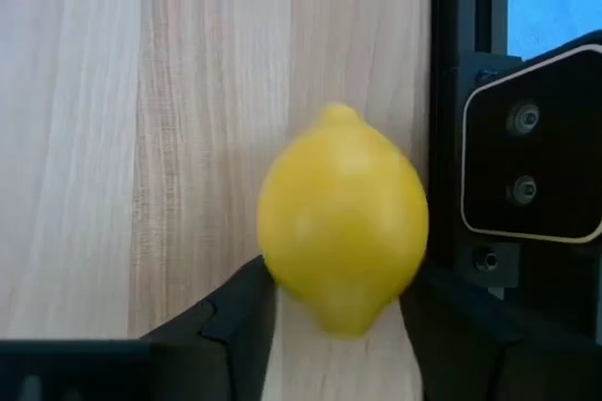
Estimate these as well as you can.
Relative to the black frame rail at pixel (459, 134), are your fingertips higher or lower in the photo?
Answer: The fingertips are lower in the photo.
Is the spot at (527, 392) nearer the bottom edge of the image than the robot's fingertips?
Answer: Yes.
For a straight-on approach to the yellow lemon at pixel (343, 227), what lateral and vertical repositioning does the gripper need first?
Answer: Adjust 0.1 cm to the right and 2.1 cm up.
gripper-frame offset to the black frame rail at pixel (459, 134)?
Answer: Should be 4.1 cm to the right, 3.7 cm up and 1.7 cm forward.
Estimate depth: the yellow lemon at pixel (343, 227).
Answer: The depth is 8.4 cm.
